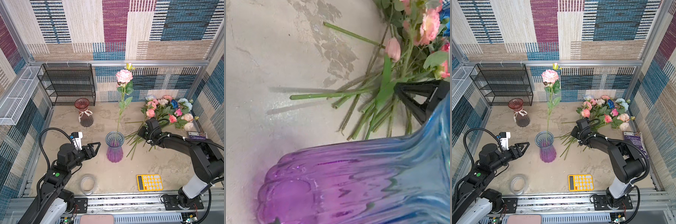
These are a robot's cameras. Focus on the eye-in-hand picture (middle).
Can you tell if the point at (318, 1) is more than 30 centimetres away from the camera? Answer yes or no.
Yes.

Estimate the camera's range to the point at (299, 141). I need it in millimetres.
Depth: 334 millimetres.

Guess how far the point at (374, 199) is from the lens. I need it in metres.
0.181 metres or so.

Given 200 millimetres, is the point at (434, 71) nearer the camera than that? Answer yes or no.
No.

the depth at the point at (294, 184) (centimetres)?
Approximately 24.4 centimetres.

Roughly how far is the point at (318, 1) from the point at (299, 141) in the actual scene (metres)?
Looks like 0.248 metres.

